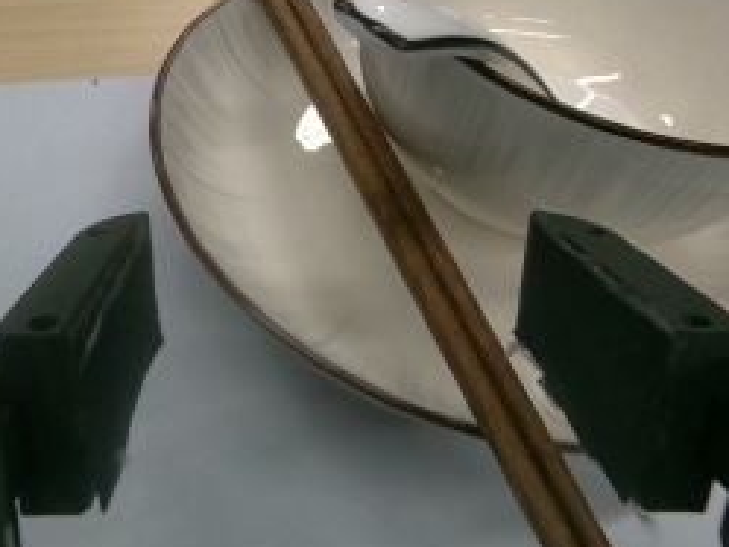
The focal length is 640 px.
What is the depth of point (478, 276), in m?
0.174
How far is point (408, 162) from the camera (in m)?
0.160
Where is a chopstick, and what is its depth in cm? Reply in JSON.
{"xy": [563, 525], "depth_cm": 9.5}
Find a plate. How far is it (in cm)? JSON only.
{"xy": [259, 191], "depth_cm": 18.4}
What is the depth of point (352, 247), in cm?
17.5
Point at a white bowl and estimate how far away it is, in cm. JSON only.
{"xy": [695, 62], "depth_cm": 17.7}
